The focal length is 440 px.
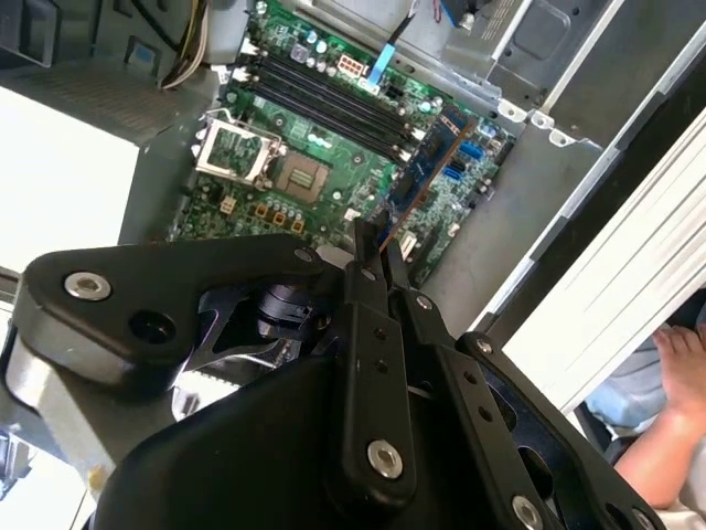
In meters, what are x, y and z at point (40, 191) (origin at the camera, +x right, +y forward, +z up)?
(-0.183, 0.254, 0.043)

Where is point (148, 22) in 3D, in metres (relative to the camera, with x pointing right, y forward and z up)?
(-0.160, 0.341, 0.190)

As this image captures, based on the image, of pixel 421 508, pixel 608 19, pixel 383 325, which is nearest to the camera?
pixel 421 508

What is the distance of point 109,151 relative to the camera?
0.243 metres

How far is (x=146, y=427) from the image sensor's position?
0.066 metres

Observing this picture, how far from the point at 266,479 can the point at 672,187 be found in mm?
496

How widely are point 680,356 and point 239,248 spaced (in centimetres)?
90.3

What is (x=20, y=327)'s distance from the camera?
68mm

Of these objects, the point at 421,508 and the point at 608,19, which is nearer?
the point at 421,508

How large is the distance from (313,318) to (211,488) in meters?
0.059

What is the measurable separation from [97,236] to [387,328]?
243 millimetres

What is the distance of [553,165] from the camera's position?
0.320 meters

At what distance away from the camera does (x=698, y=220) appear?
0.437m

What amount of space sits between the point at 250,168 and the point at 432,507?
36.0 cm

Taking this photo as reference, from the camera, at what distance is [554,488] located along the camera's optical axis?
3.53 inches

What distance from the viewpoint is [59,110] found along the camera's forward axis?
234mm

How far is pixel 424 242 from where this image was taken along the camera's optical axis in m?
0.420

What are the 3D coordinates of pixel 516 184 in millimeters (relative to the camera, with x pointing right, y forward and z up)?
(136, 358, 65)

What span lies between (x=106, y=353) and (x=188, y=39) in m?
0.349

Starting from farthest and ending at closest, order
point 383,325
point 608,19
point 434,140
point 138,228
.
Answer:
point 608,19 → point 138,228 → point 434,140 → point 383,325

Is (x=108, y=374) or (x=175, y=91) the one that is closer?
(x=108, y=374)

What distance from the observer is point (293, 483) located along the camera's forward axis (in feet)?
0.203

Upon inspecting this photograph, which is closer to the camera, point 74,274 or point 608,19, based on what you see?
point 74,274
